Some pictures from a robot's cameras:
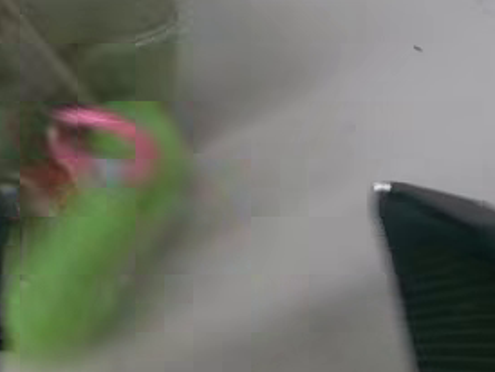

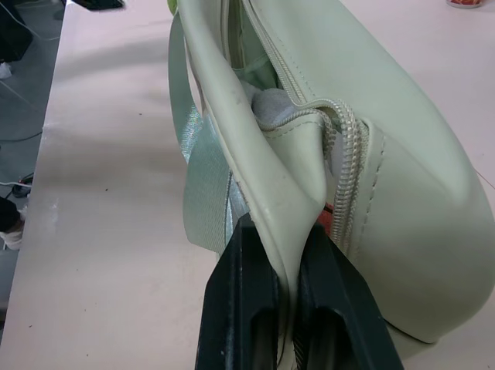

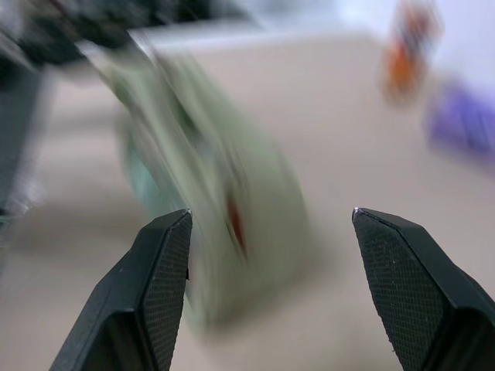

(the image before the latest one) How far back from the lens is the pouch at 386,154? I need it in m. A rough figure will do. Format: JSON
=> {"result_m": 0.08}
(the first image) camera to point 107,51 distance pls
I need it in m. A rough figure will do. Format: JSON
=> {"result_m": 0.14}
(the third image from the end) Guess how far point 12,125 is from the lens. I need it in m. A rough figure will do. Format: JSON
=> {"result_m": 0.14}
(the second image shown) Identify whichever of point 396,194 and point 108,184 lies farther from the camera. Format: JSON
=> {"result": "point 108,184"}
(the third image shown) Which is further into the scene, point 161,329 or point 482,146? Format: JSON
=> {"result": "point 482,146"}
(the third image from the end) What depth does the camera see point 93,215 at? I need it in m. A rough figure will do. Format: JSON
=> {"result_m": 0.15}
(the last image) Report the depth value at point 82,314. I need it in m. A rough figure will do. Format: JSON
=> {"result_m": 0.06}
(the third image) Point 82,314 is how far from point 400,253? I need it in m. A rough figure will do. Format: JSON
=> {"result_m": 0.07}
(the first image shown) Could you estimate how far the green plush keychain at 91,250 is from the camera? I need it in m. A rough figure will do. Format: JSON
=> {"result_m": 0.15}
